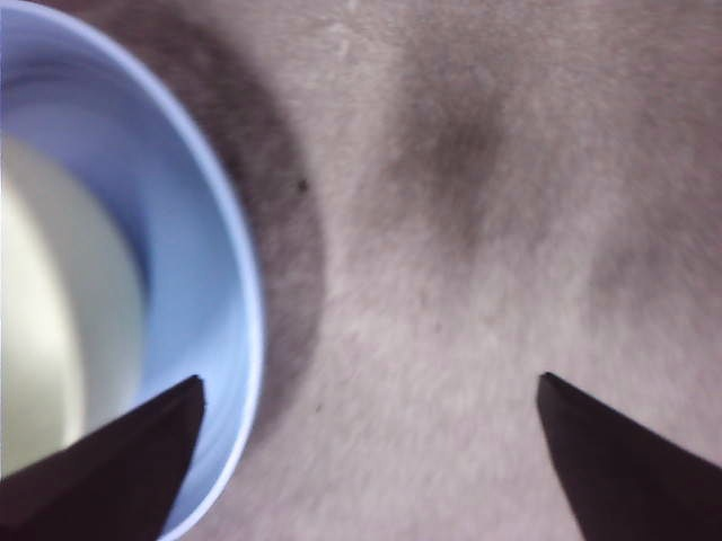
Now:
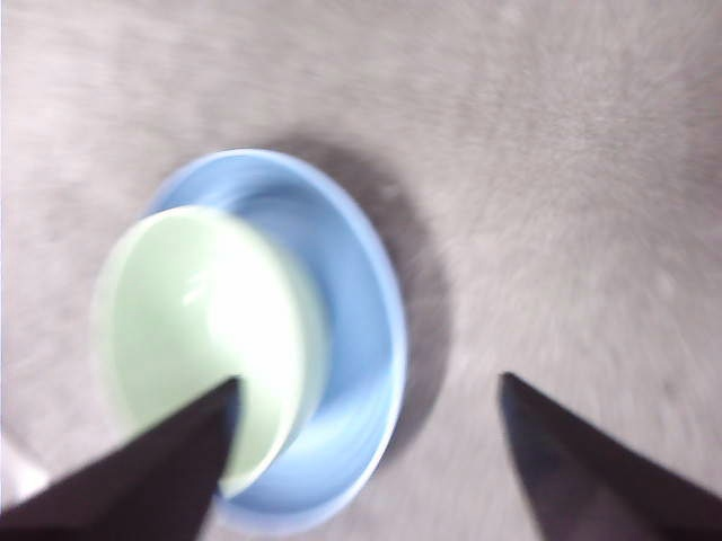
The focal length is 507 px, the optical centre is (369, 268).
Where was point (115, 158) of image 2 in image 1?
out of view
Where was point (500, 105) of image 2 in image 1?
out of view
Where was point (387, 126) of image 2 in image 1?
out of view
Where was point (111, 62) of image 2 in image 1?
out of view
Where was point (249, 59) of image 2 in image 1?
out of view
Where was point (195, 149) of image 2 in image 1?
out of view
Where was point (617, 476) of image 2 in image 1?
on the gripper
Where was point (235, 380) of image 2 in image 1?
on the gripper
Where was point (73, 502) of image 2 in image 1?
on the gripper
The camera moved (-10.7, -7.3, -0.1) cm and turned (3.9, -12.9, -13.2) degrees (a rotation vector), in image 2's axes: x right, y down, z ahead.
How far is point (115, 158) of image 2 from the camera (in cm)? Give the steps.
Same point in image 1: out of view, so can't triangulate
Estimated depth ≈ 36.5 cm
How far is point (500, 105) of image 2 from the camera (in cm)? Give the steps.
Same point in image 1: out of view, so can't triangulate
Estimated depth ≈ 21.7 cm
